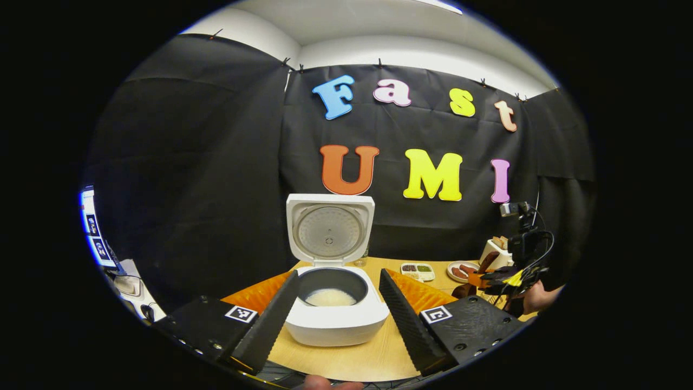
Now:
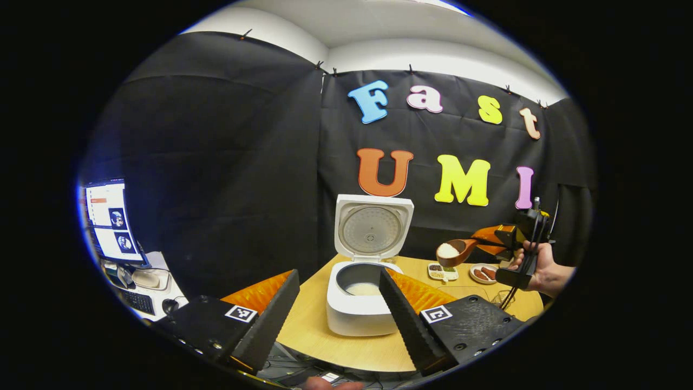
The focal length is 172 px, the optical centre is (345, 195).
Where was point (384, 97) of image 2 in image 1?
[349, 91]
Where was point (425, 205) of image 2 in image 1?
[393, 202]
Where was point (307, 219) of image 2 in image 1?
[271, 221]
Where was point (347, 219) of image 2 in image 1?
[301, 220]
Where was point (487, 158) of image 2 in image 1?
[459, 151]
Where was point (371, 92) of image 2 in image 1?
[337, 87]
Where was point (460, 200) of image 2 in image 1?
[431, 196]
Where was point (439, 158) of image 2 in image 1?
[407, 153]
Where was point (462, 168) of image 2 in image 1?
[431, 162]
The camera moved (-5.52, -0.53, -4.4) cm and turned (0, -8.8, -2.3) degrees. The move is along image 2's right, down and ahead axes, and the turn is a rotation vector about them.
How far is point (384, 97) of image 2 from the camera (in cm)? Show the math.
In image 1: (349, 91)
Lens distortion: too large to triangulate
Depth ~ 87.1 cm
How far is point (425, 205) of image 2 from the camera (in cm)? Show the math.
In image 1: (393, 202)
Lens distortion: small
With the camera's turn undone = (393, 202) rotated by (0, 8.8, 2.3) degrees = (423, 205)
Disparity in x = 423 - 425 = -2 px, too small to triangulate
Depth ~ 83.5 cm
